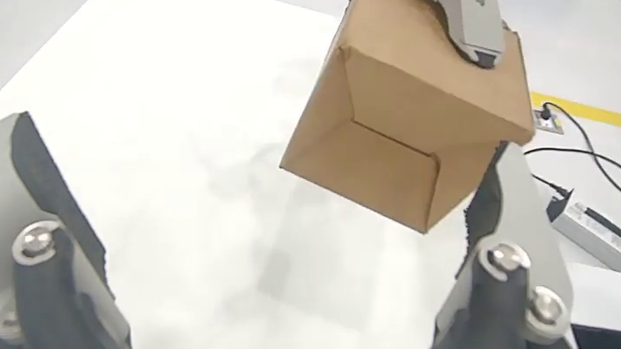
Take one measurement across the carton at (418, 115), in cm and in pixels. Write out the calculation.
Actual size ≈ 8.7 cm
Endpoints: (375, 211), (452, 42)
Apparent size = √((452 - 375)² + (211 - 42)²) = 186 px
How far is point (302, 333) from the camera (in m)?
0.324
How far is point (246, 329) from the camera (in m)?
0.318
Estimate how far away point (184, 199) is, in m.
0.387
